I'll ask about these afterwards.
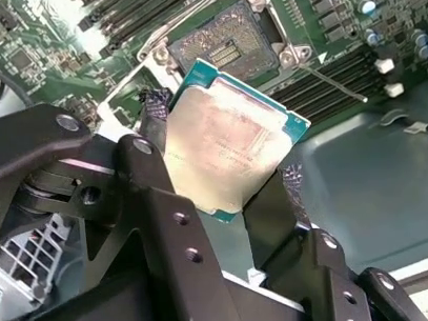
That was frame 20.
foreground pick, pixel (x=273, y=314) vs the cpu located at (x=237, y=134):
pixel (x=273, y=314)
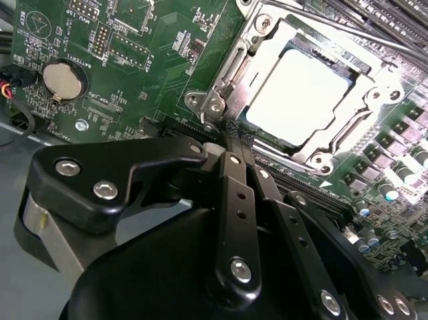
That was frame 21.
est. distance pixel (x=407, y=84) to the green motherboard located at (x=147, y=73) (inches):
5
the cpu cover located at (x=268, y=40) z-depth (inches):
5
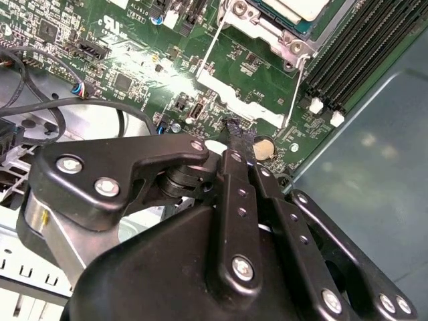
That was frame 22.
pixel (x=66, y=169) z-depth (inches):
3
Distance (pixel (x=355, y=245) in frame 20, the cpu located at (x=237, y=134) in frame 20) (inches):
5
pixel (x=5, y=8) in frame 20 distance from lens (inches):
10
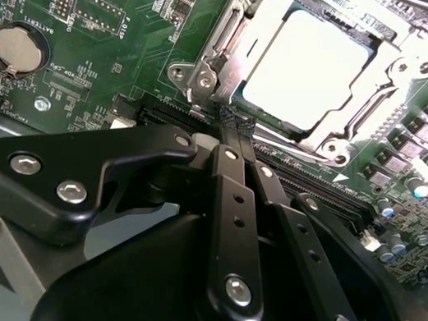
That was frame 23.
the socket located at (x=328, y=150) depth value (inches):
6
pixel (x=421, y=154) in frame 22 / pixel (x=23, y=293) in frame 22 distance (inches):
11
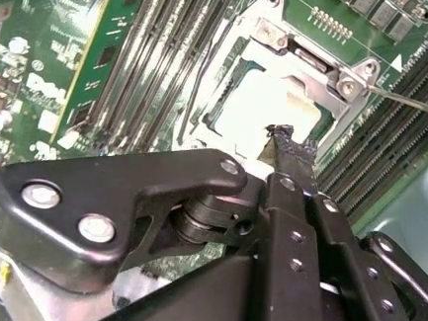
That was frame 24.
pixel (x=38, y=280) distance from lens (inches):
3
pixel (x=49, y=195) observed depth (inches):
3
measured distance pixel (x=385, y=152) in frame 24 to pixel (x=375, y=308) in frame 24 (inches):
6
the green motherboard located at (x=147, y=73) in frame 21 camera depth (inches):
6
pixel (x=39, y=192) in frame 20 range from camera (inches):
4
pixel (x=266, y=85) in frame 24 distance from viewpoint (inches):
7
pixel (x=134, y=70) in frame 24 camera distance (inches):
8
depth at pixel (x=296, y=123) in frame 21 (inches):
6
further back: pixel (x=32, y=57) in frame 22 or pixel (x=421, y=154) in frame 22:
pixel (x=32, y=57) in frame 22
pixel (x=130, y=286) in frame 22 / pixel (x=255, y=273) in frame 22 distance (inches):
1
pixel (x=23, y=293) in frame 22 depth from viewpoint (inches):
8
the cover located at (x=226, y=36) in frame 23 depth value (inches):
5
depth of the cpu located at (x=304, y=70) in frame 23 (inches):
5
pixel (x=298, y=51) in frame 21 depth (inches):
5
